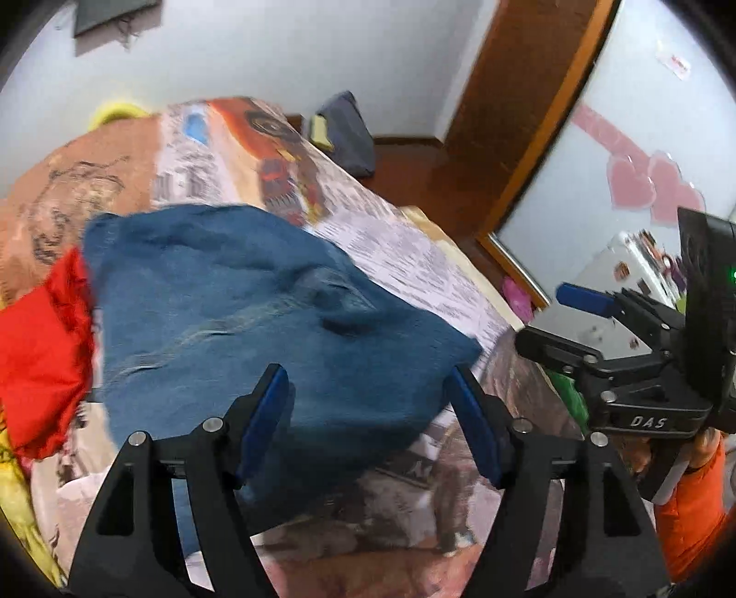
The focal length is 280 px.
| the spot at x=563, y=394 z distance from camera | 266 millimetres |
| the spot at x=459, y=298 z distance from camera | 314 millimetres |
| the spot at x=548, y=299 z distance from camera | 1031 millimetres |
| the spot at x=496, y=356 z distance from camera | 273 millimetres |
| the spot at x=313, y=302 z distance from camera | 179 millimetres |
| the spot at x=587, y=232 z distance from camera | 803 millimetres |
